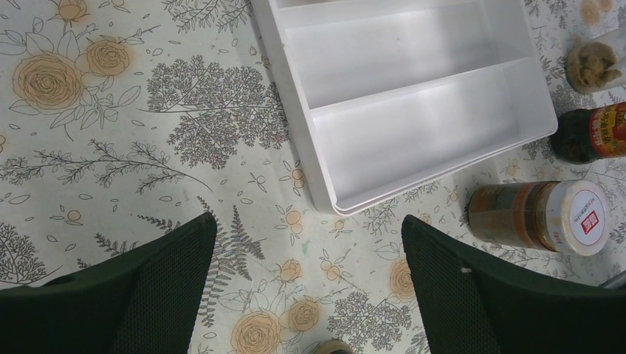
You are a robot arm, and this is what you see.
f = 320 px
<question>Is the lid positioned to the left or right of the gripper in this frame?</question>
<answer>Right</answer>
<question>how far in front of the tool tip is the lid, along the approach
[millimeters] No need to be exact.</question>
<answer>60 mm</answer>
